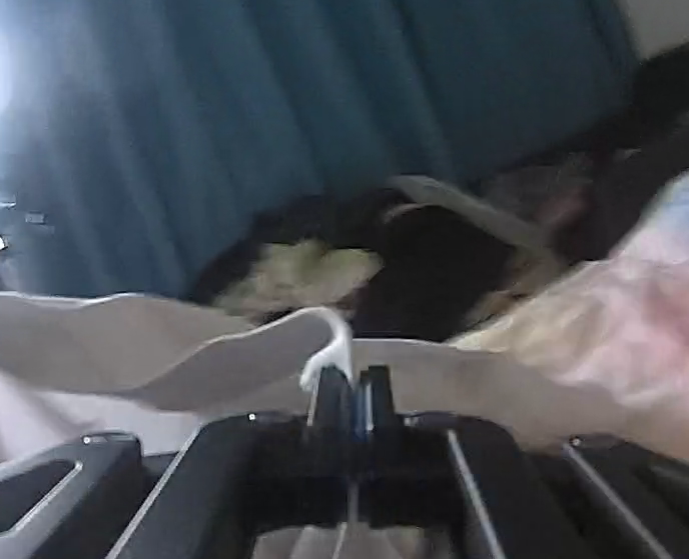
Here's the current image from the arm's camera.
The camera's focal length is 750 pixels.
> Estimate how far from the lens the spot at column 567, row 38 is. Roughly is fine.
1.9m
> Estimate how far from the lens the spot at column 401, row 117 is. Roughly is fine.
1.7m
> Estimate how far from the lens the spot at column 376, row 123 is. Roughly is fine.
1.7m
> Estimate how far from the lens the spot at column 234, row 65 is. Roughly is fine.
1.7m
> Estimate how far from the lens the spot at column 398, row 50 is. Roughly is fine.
1.7m
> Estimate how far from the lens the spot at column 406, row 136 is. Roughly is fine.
1.7m
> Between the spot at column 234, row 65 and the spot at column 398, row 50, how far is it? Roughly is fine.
0.4m
